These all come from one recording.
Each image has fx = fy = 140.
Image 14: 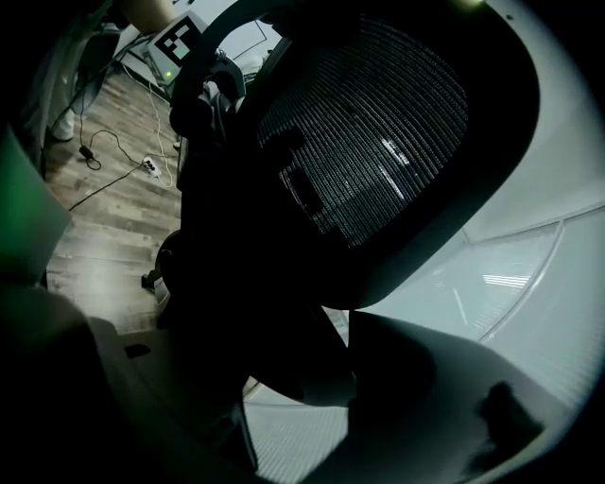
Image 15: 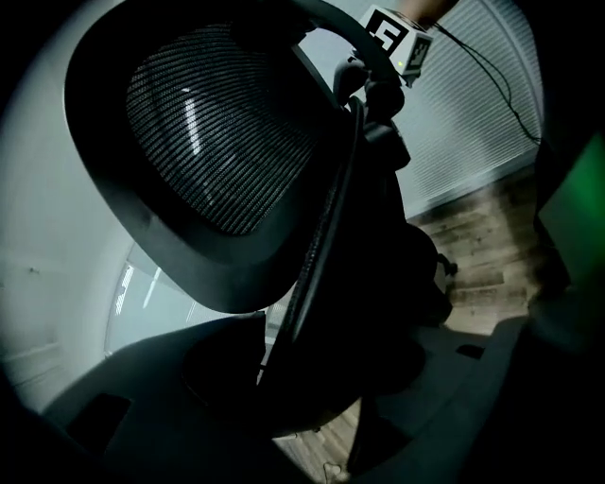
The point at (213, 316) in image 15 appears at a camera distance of 132.9 centimetres.
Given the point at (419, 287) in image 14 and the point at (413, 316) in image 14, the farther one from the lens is the point at (419, 287) in image 14.
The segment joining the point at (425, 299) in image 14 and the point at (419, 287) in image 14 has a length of 27.8 centimetres.
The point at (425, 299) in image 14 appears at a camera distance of 85.7 centimetres.
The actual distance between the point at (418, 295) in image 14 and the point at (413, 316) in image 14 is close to 29.3 centimetres.
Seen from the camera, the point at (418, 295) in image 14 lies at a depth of 96.8 centimetres.
